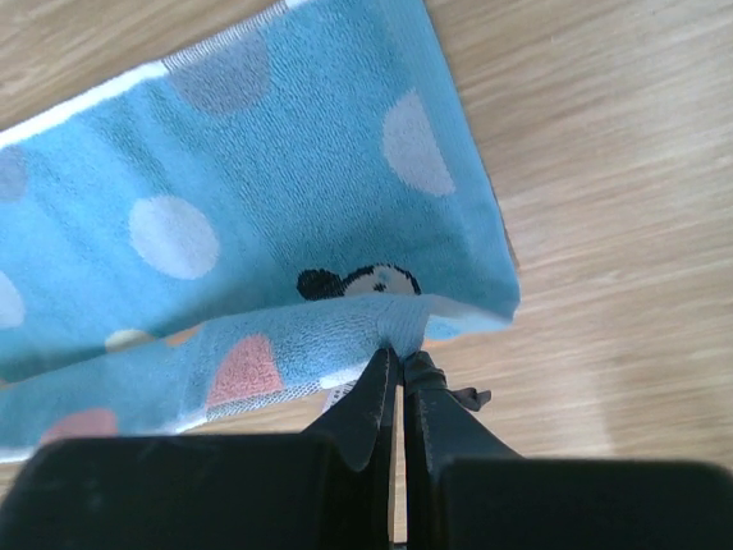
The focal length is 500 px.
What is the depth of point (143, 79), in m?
0.202
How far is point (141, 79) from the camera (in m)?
0.202
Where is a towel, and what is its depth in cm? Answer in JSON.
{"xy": [256, 198], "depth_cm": 22.3}
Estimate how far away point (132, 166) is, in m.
0.223
